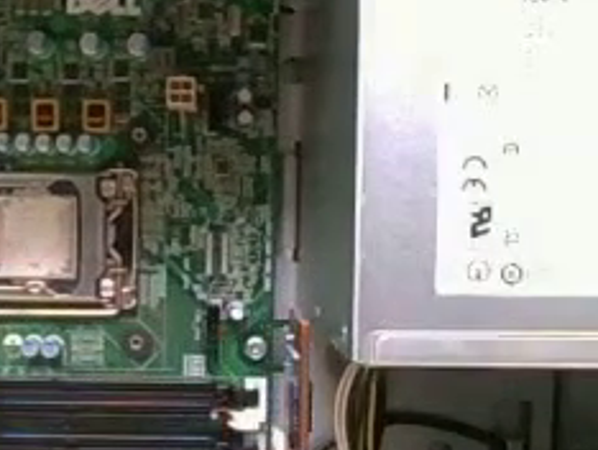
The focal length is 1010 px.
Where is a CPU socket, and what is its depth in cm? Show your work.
Position in the image: (39, 241)
Edge pixels: (44, 175), (44, 305)
Span in pixels = 305 − 175 = 130 px
Actual span ≈ 4.7 cm
Distance = focal length × actual span ÷ span in pixels = 1010 × 4.7 ÷ 130 = 36.5 cm
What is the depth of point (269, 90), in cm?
36.6
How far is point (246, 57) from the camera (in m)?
0.365
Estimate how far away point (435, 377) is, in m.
0.383
